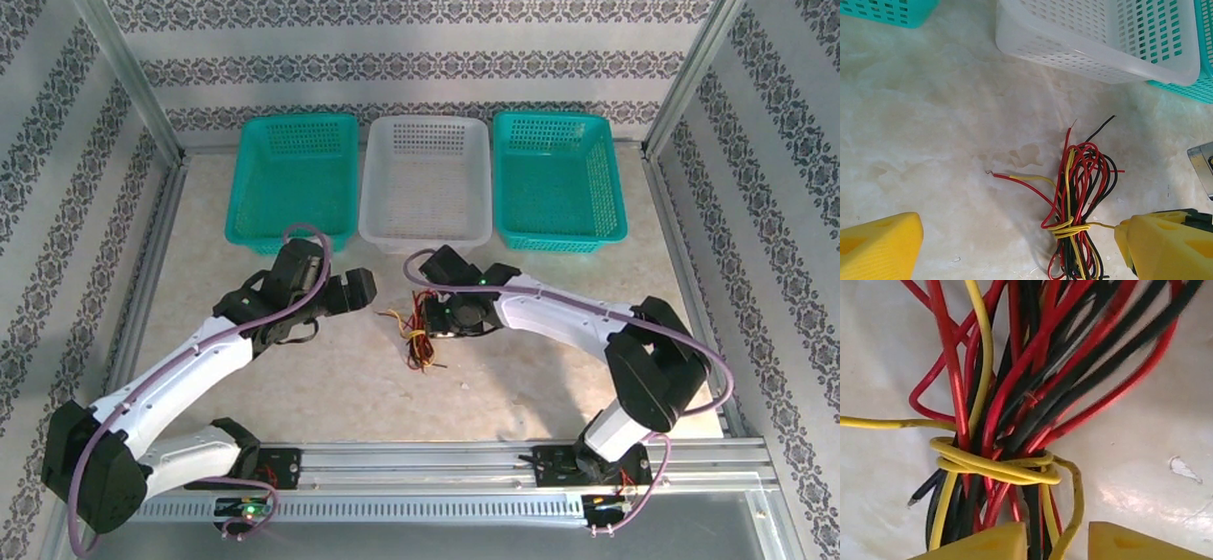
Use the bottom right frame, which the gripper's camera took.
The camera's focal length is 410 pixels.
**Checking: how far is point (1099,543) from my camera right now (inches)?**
around 3.1 in

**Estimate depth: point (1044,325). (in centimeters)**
around 10.8 cm

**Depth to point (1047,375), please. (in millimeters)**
around 110 mm

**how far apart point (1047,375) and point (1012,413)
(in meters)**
around 0.015 m

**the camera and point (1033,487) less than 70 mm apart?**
no

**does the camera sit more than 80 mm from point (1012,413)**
yes

